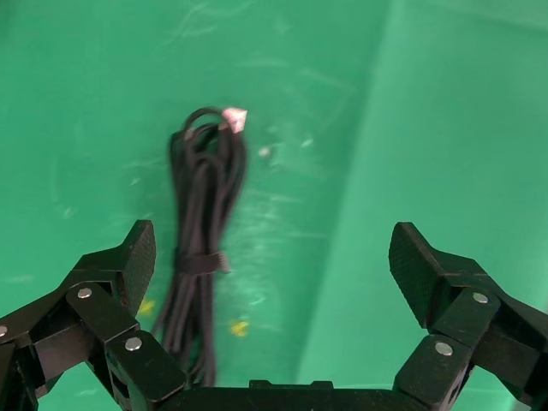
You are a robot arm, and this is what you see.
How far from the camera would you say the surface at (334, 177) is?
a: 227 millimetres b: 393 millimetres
a
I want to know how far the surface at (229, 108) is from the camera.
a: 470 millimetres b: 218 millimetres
b
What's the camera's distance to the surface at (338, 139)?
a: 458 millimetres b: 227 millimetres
b
